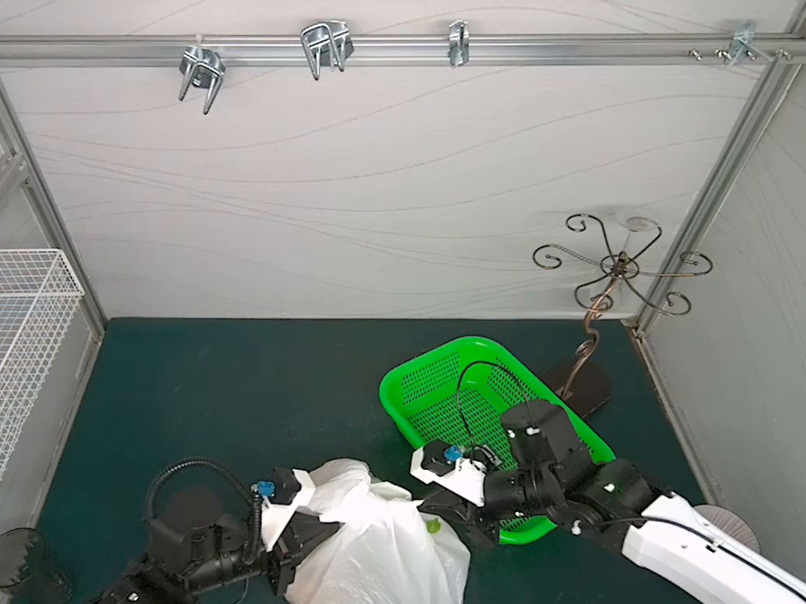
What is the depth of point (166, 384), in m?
1.128
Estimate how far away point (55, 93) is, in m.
0.890
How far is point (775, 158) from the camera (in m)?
0.903
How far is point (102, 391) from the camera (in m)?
1.135
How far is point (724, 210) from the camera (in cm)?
102.6
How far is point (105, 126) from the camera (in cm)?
93.2
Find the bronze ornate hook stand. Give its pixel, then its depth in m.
(580, 384), 1.072 m
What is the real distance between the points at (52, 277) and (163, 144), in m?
0.339
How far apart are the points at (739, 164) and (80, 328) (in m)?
1.285
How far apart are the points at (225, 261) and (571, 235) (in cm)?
64.4
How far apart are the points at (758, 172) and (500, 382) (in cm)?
53.8
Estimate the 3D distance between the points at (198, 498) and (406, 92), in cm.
69.4
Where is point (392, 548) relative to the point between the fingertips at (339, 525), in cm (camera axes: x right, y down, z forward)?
6.4, 2.3, -2.2
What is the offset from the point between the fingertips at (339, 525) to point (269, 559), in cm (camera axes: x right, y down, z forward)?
-7.8, 2.1, -6.7
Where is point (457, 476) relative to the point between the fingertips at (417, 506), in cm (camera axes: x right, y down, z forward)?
3.1, -6.0, -11.4
